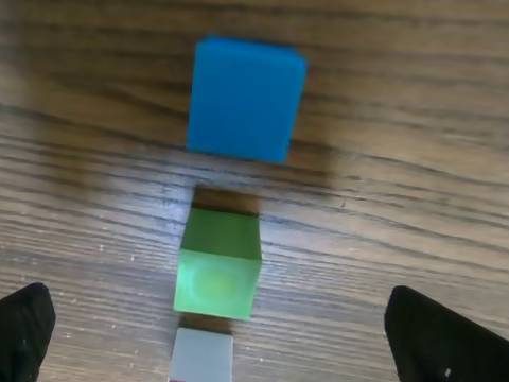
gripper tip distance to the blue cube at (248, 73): 62 mm
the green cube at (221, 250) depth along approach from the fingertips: 14 mm
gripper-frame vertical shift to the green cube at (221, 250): Up: 8 mm
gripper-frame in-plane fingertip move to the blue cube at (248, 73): Right: 7 mm; up: 60 mm
